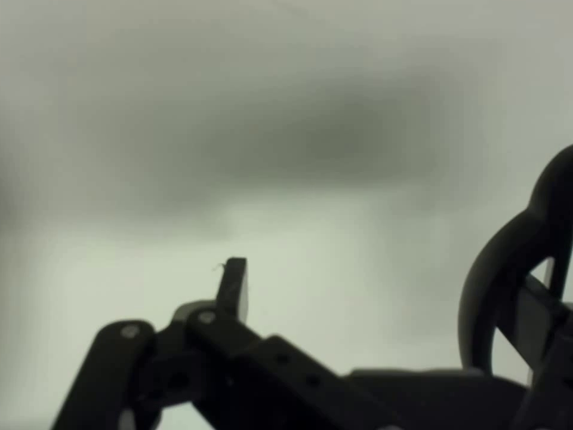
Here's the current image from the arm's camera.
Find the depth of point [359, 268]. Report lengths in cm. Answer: 20.9
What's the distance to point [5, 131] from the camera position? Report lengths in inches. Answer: 6.5
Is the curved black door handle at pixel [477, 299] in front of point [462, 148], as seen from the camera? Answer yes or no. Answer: Yes.
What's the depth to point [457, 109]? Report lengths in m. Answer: 0.194
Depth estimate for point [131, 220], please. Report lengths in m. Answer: 0.184
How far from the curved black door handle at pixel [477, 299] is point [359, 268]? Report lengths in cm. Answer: 6.8
